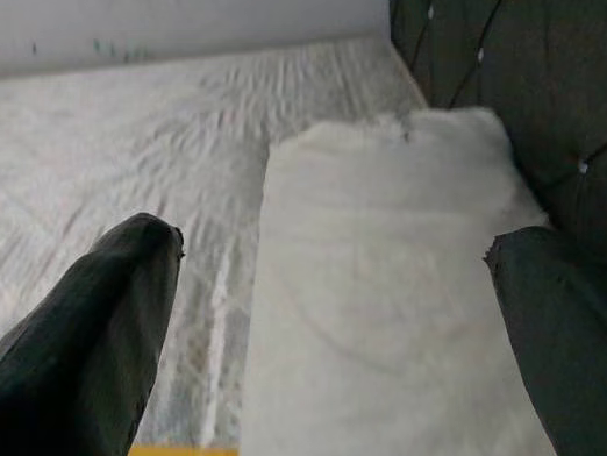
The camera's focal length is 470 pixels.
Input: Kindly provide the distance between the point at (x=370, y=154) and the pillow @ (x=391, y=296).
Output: 219 millimetres
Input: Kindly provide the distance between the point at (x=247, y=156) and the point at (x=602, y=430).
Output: 850 millimetres
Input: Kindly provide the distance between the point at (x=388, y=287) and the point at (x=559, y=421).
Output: 299 millimetres
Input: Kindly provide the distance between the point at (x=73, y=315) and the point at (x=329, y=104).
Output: 991 millimetres
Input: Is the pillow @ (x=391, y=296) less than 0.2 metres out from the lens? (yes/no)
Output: no
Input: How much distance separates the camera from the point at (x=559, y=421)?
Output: 80 millimetres
